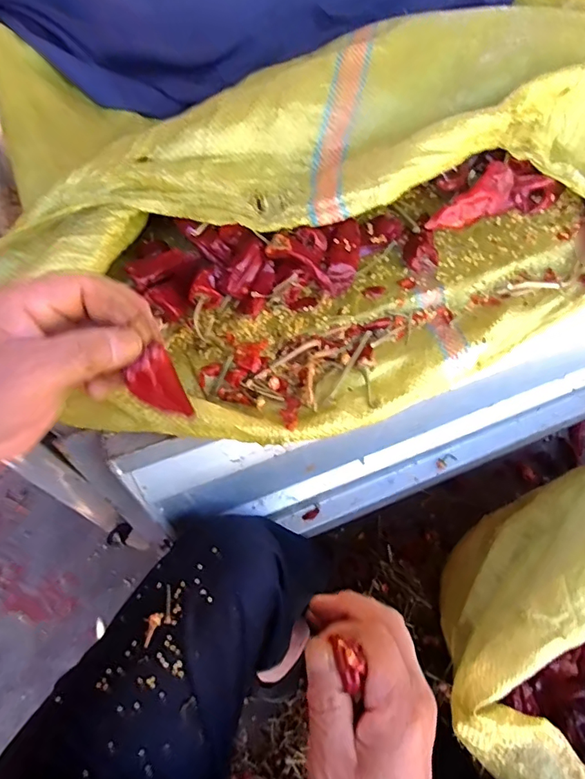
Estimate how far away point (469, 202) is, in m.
0.48
